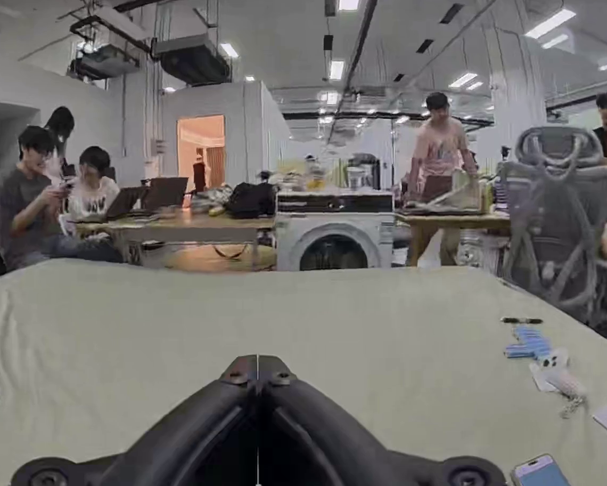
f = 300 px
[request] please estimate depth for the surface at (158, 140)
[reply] 587.3 cm.
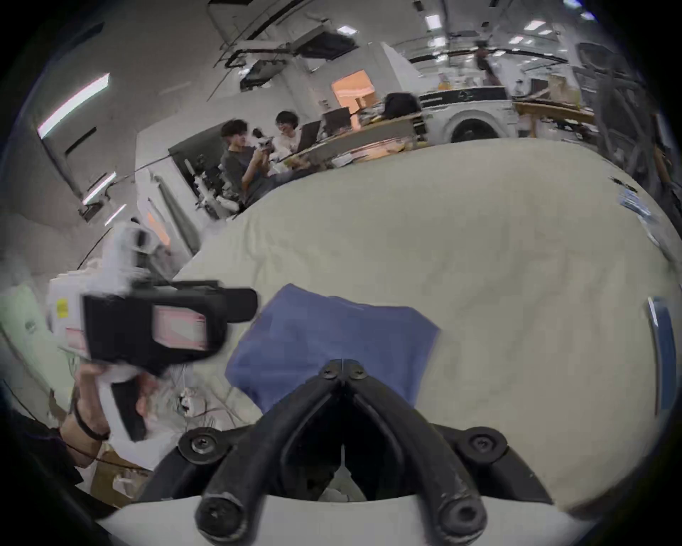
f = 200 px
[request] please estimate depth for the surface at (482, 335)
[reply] 17.2 cm.
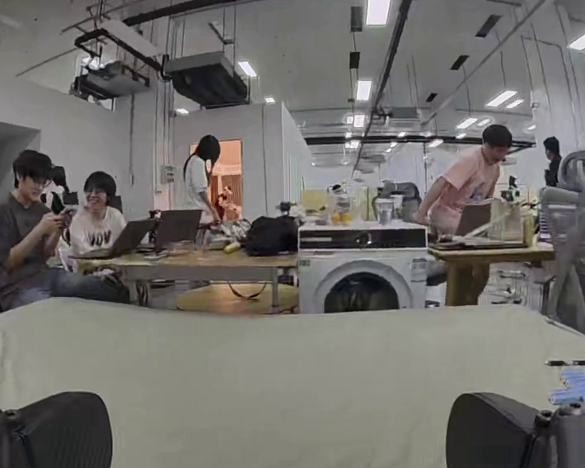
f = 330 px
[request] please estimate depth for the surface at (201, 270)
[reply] 135.9 cm.
